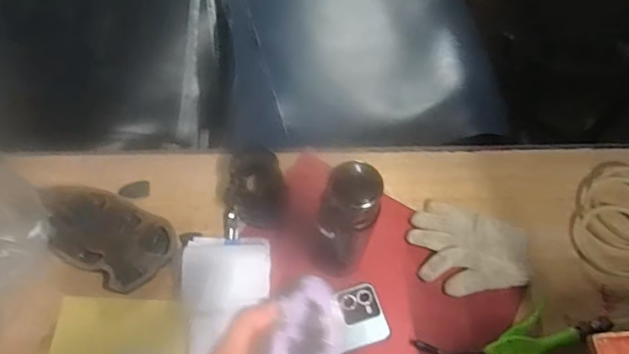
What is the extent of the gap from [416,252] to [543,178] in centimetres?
27.7

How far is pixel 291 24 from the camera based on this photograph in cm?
134.2

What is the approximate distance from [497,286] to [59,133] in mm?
1094

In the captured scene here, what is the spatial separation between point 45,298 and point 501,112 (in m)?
1.067

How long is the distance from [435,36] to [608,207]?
0.637 metres

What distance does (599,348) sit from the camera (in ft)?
1.535

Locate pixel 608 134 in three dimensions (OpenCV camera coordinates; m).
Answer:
(0.667, -0.097, 1.171)

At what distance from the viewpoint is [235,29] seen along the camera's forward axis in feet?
4.424

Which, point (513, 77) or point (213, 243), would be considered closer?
point (213, 243)

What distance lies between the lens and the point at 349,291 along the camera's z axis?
73.0 cm

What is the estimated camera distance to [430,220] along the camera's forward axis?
0.801 meters

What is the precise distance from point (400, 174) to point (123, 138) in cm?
73.7

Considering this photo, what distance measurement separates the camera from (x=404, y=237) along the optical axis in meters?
0.787

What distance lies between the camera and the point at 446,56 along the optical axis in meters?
1.257

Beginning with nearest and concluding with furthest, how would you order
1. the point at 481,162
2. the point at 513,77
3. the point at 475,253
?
the point at 475,253, the point at 481,162, the point at 513,77

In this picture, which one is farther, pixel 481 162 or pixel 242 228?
pixel 481 162

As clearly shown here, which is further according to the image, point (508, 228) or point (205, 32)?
point (205, 32)

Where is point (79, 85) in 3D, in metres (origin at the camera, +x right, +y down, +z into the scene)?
(-0.599, -0.233, 1.314)

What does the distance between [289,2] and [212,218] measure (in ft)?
2.622

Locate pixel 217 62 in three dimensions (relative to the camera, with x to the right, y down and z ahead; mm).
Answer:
(-268, -318, 1433)

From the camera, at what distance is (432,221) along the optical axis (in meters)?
0.800

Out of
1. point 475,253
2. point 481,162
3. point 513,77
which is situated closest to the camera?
point 475,253

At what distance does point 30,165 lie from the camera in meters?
0.754
